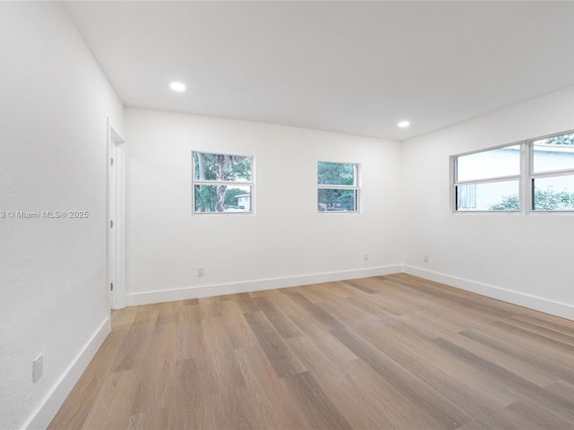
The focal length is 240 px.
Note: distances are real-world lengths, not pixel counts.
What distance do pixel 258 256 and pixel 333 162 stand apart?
7.02ft

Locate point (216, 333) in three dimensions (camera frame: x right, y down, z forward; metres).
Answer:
(-0.71, 1.19, 2.33)

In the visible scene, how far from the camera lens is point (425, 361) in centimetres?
192

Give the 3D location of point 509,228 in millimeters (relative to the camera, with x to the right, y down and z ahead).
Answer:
(2955, 182, 3198)

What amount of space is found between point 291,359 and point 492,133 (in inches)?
155

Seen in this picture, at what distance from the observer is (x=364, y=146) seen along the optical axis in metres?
4.47

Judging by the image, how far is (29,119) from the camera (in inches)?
47.2

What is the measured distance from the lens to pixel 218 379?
1.69 m

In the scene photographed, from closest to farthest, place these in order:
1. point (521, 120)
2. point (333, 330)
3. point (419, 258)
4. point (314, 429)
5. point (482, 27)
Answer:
point (314, 429)
point (482, 27)
point (333, 330)
point (521, 120)
point (419, 258)

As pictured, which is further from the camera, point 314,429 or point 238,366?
point 238,366

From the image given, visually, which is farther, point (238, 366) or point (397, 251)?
point (397, 251)

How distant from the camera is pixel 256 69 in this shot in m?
2.28

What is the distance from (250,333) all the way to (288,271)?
1585 mm

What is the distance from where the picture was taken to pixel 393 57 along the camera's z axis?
2.14m

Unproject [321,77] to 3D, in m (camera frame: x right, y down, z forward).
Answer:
(0.36, -1.43, 2.44)

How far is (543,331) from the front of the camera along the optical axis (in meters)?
2.41

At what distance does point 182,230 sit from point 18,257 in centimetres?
213

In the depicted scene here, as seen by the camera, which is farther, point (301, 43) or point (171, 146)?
point (171, 146)

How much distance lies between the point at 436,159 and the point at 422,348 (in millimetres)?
3264

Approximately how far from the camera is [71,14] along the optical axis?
160cm

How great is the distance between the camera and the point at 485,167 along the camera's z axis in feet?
11.7

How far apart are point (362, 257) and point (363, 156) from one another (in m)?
1.90

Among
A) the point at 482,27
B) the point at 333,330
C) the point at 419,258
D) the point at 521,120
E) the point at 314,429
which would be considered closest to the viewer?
the point at 314,429
